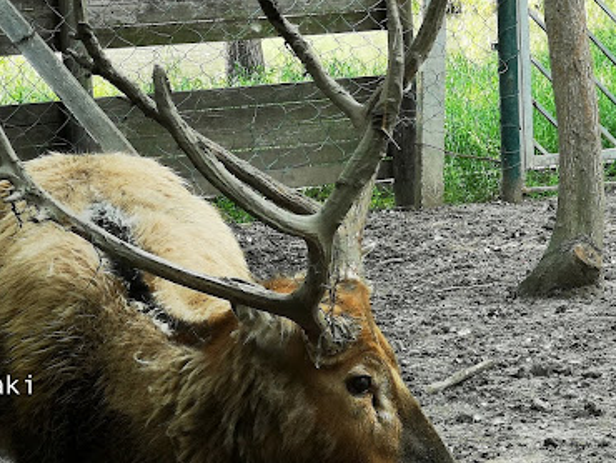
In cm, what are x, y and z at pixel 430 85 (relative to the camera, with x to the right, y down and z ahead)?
(81, -97, 881)

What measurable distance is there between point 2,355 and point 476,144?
6377mm

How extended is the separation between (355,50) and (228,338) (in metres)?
7.53

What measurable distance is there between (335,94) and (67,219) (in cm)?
93

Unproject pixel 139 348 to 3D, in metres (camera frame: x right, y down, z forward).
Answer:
(-0.44, 0.31, 3.51)

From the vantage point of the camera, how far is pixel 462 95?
35.1 ft

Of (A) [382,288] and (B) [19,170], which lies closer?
(B) [19,170]

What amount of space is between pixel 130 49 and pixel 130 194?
4625mm

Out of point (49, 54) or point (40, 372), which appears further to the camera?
point (49, 54)

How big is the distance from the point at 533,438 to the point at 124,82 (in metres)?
2.42

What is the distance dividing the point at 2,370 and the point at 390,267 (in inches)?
164

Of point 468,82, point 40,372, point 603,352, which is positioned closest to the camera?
point 40,372

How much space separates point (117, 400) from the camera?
3.47 m

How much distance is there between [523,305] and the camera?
269 inches

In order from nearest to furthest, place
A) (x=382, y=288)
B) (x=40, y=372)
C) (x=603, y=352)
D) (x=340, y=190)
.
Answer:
1. (x=340, y=190)
2. (x=40, y=372)
3. (x=603, y=352)
4. (x=382, y=288)

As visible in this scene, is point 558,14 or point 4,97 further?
point 4,97

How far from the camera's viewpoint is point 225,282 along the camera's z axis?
316 cm

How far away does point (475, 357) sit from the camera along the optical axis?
6127mm

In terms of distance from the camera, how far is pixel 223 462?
10.8 feet

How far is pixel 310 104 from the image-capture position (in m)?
8.85

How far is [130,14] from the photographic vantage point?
8.39 metres

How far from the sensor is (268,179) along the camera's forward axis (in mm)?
3693

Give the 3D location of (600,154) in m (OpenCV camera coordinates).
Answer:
(1.53, -0.41, 6.91)
